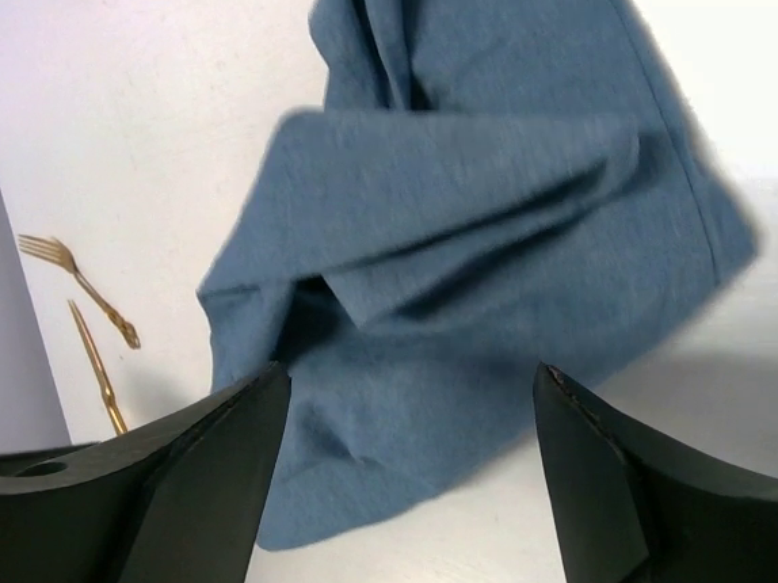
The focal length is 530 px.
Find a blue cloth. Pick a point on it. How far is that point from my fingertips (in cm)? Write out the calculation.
Where the fingertips would meet: pixel (410, 377), depth ≈ 14.9 cm
Blue cloth: pixel (494, 205), depth ≈ 17.5 cm
Ahead = object depth - fingertip depth = 17.5 - 14.9 = 2.6 cm
Right of the fingertips ≈ 2.6 cm
Down from the fingertips ≈ -5.4 cm
Distance = √(ahead² + right² + down²) = √(2.6² + 2.6² + (-5.4)²) = 6.5 cm
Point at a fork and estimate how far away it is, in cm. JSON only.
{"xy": [50, 250], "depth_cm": 58.4}
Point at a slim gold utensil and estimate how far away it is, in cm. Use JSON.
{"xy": [109, 397], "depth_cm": 58.2}
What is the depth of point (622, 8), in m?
0.177
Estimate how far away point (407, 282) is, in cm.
19.5
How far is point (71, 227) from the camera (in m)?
0.536
